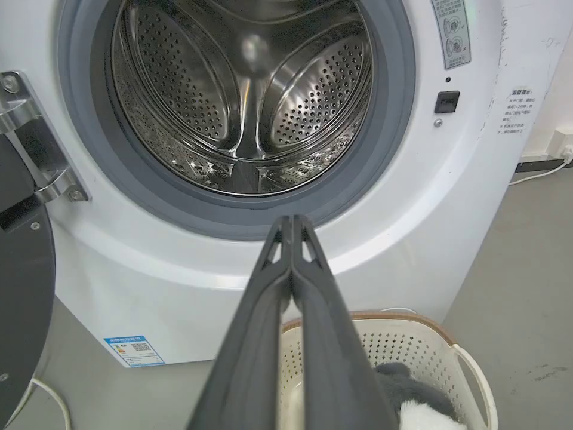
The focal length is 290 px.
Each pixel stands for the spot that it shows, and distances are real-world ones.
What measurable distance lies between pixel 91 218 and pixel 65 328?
1.550 feet

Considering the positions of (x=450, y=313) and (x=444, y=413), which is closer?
(x=444, y=413)

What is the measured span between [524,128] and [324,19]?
43.6 cm

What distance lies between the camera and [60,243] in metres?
0.352

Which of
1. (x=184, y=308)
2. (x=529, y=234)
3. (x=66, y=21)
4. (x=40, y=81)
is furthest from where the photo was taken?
(x=529, y=234)

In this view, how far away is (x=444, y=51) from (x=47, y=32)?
345mm

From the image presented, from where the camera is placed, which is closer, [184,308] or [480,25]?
[480,25]

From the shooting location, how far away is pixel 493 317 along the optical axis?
601mm

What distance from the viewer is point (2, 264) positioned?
0.869 feet

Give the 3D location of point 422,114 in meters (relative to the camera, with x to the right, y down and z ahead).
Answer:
(0.140, -0.104, 0.296)

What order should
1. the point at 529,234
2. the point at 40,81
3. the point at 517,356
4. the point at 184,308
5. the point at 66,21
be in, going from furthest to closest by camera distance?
the point at 529,234 → the point at 517,356 → the point at 184,308 → the point at 40,81 → the point at 66,21

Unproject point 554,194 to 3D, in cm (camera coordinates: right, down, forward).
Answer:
(85.3, -6.3, 87.7)

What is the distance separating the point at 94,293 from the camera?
0.413 m

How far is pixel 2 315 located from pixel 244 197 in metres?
0.294

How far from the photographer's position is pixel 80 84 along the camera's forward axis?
26.0cm

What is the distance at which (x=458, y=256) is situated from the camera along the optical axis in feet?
1.345

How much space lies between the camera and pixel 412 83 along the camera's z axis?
0.273 metres

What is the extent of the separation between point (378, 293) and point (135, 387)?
48.4 cm

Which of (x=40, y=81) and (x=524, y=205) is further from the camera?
(x=524, y=205)

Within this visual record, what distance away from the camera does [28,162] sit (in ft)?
0.959

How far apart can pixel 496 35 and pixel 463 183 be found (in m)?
0.152

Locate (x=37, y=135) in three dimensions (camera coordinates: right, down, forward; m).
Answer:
(-0.242, -0.077, 0.282)

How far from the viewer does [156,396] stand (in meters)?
0.544
